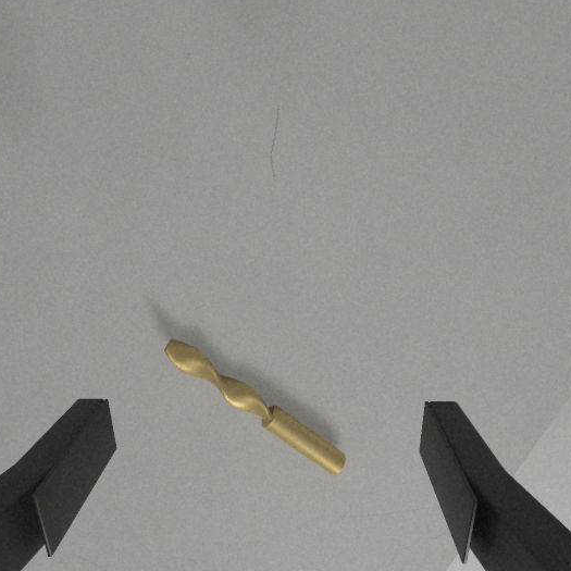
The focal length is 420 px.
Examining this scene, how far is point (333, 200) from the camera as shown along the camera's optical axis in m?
0.200

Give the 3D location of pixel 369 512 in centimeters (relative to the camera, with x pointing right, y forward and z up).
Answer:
(5.0, 24.5, -13.5)

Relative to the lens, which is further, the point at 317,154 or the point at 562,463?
the point at 562,463

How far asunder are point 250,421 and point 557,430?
1.079 meters

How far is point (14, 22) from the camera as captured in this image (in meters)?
0.169

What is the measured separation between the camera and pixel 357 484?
24.0 centimetres

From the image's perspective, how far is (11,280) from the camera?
192 millimetres

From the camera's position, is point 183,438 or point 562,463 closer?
point 183,438

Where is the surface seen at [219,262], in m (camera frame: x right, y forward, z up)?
(-0.032, 0.201, 0.011)

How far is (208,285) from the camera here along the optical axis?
0.203 m

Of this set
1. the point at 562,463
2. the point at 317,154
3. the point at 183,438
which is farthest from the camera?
the point at 562,463

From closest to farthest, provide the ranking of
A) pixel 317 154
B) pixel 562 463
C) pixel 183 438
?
pixel 317 154
pixel 183 438
pixel 562 463

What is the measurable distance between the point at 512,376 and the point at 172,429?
19.0 cm

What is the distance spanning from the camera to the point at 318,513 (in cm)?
24.1

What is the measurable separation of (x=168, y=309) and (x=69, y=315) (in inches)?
1.80

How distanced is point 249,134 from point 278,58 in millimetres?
34

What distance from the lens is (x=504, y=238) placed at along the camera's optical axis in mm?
214

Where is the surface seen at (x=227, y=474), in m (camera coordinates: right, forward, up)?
(-0.032, 0.228, -0.104)

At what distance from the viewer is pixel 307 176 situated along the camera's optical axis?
7.71 inches

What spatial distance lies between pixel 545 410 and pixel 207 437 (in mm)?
195

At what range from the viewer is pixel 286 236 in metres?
0.201

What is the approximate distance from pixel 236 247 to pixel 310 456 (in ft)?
0.377
